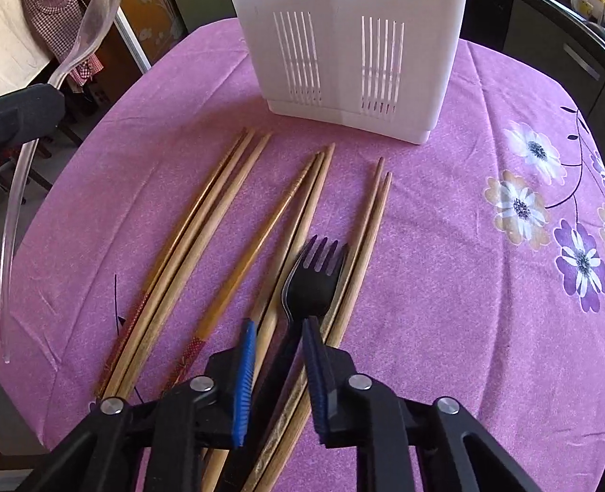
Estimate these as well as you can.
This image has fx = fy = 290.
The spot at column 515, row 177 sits 18.1 centimeters from the camera.
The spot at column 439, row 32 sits 11.2 centimeters from the camera.
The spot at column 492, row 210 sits 17.1 centimeters from the camera.
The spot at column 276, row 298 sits 15.7 centimeters from the camera.
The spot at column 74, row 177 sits 23.4 centimeters from the camera.
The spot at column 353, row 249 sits 16.4 centimeters from the camera.
